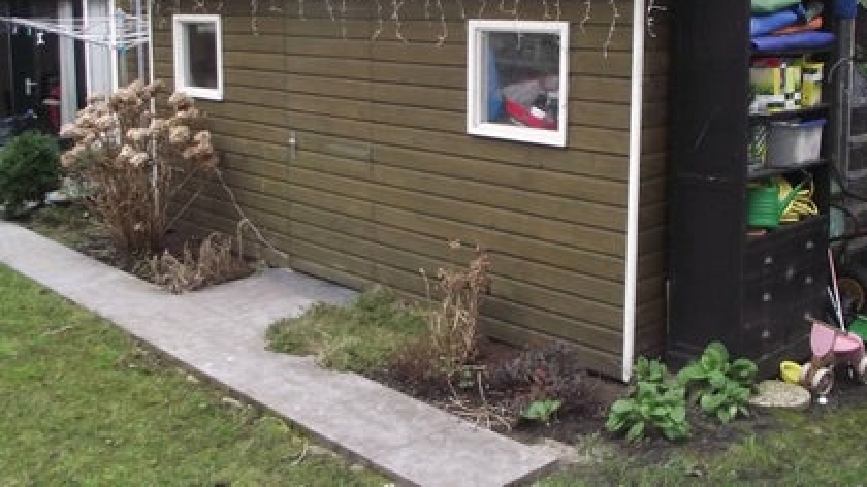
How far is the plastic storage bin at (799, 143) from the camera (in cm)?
600.2
